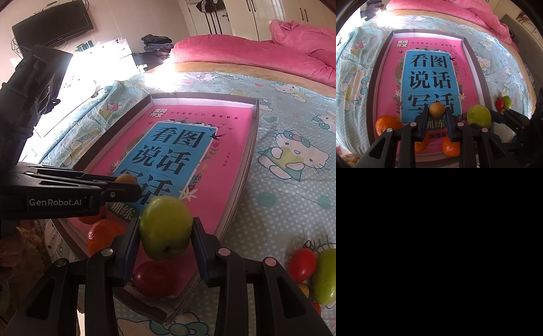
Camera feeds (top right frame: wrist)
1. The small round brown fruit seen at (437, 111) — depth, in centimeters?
10.7 centimeters
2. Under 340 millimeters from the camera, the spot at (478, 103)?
Yes
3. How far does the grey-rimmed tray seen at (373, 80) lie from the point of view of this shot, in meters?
0.109 meters
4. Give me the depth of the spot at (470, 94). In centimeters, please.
16.7 centimeters
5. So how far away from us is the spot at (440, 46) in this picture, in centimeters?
20.1 centimeters
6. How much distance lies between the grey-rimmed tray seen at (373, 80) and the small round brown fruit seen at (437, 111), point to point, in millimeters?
124 millimeters
